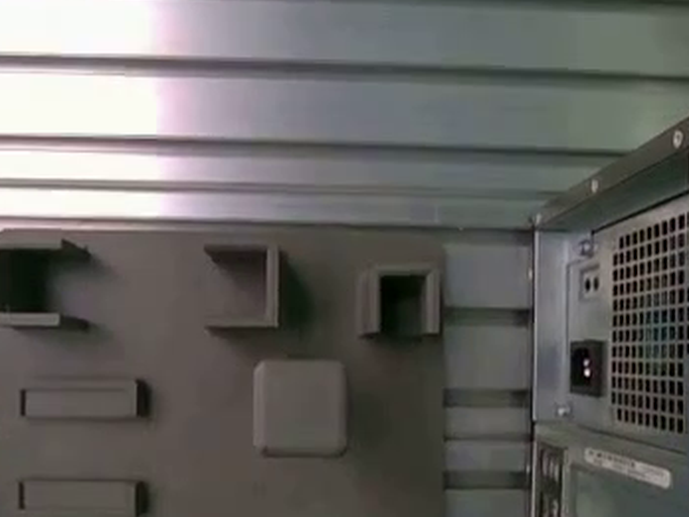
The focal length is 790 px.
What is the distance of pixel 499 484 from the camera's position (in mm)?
377

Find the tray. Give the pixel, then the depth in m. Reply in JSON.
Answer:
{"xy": [198, 504], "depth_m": 0.359}

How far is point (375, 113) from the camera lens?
39.4 centimetres

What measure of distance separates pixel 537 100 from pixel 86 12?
0.745 feet

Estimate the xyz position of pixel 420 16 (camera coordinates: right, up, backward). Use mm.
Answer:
(37, 119, -402)

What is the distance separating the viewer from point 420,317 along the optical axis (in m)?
0.361

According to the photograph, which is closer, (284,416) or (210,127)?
(284,416)

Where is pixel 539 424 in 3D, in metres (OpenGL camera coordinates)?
(0.091, -0.078, -0.364)

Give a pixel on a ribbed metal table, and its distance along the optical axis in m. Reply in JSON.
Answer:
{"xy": [278, 46], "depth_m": 0.395}

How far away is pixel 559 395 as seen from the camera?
0.368 m

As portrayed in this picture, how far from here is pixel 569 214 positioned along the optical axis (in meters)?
0.343

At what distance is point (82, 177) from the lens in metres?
0.382

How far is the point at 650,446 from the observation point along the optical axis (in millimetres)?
261

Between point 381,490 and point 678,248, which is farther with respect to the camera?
point 381,490

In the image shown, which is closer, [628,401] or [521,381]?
[628,401]

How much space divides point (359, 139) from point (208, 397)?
0.145 m

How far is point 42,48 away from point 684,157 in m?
0.299

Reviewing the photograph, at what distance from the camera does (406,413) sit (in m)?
0.371

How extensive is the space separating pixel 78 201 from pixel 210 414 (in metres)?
0.123
